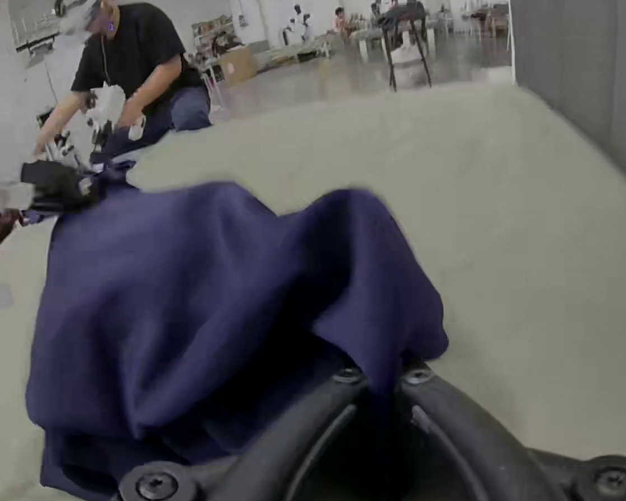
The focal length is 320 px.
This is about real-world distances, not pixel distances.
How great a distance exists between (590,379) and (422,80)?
9.923 feet

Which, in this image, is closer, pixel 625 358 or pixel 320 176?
pixel 625 358

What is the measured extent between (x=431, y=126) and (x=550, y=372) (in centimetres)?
45.9

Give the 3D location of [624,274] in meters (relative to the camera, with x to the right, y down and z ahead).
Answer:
(0.259, 0.030, 0.179)

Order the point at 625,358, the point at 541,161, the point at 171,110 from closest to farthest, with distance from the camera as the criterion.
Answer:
1. the point at 625,358
2. the point at 541,161
3. the point at 171,110

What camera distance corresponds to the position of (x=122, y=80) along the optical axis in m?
1.151

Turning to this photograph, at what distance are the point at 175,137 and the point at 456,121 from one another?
0.969 meters

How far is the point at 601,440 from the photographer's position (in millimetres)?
113

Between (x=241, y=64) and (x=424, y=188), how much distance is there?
789.4cm

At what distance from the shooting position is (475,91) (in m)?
0.611

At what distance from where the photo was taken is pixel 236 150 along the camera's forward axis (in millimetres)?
680

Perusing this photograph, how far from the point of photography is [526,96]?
521mm

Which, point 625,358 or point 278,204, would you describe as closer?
point 625,358

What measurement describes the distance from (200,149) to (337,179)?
50.9 centimetres

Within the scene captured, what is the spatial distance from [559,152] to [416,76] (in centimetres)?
263.8

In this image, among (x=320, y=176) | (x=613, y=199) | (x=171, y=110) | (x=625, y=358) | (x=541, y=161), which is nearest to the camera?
(x=625, y=358)

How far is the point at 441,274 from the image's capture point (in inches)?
10.10

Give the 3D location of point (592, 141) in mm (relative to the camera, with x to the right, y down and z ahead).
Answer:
(409, -157, 323)

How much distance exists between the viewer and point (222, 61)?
6.664m

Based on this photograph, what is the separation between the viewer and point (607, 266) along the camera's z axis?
192 mm

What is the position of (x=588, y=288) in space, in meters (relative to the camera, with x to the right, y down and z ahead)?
(0.217, 0.038, 0.188)

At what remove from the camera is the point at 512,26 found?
538mm
